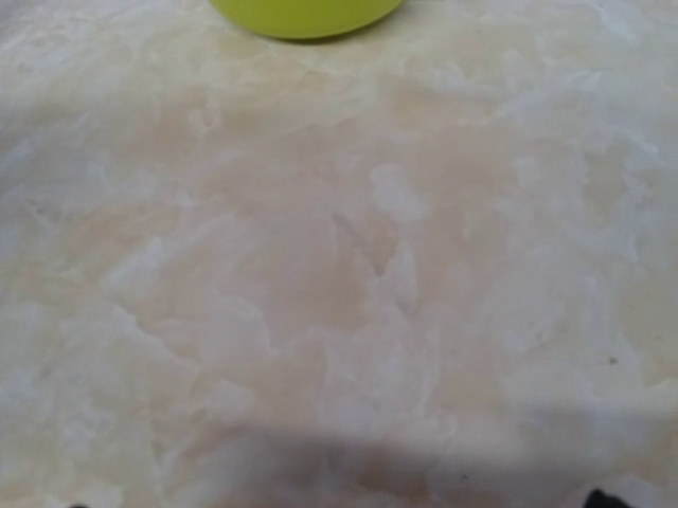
Is pixel <462, 35> out past 40 cm from the camera? True or false? -> False
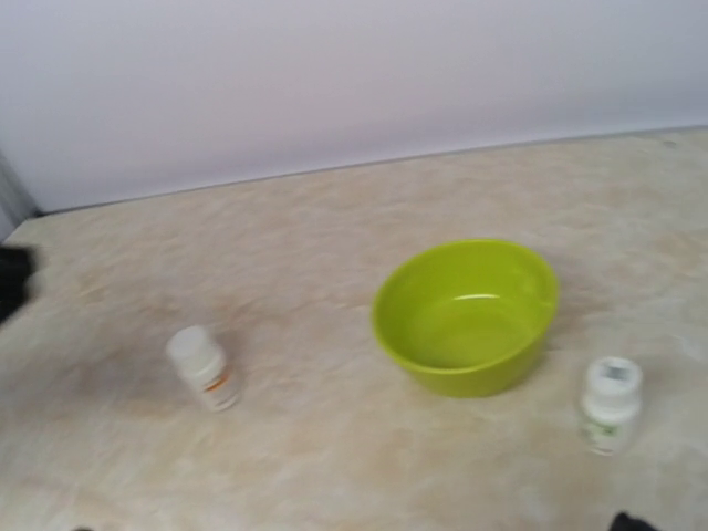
Is pixel <475, 23> out past 29 cm from the camera? True or false? -> True
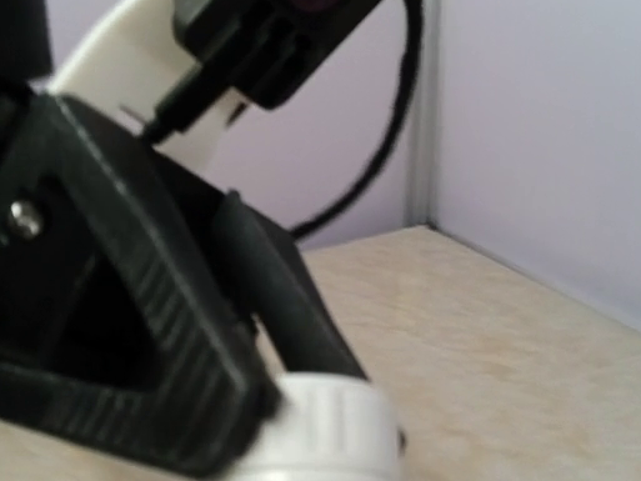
Is pixel <33, 183> out past 5.4 cm from the camera? True or false? -> True
